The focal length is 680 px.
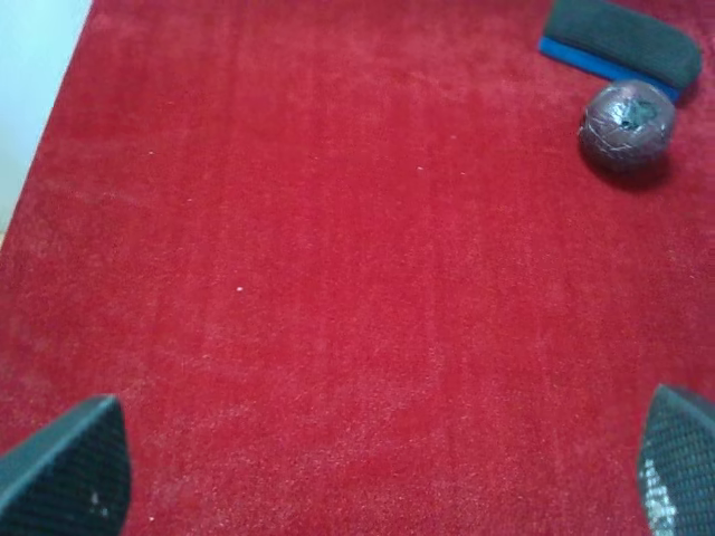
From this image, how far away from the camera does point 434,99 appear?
0.493 meters

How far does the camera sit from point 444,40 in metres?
0.535

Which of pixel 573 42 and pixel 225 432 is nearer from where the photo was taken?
pixel 225 432

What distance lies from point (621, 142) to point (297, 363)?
253 mm

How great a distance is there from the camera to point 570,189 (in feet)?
1.488

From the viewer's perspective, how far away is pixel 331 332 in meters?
0.370

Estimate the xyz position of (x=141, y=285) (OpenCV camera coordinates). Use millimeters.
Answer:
(-118, 13, 375)

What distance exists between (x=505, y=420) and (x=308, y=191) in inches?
7.26

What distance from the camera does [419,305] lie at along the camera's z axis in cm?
38.7

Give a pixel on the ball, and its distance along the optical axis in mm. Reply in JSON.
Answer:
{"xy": [627, 125], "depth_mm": 432}

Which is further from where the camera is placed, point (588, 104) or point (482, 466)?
point (588, 104)

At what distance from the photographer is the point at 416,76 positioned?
1.665ft

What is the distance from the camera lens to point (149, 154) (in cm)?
43.5

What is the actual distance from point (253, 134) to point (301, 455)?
8.84 inches

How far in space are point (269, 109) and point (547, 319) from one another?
0.768 ft

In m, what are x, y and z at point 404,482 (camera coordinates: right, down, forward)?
(0.023, 0.104, 0.322)

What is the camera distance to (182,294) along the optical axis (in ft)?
1.228
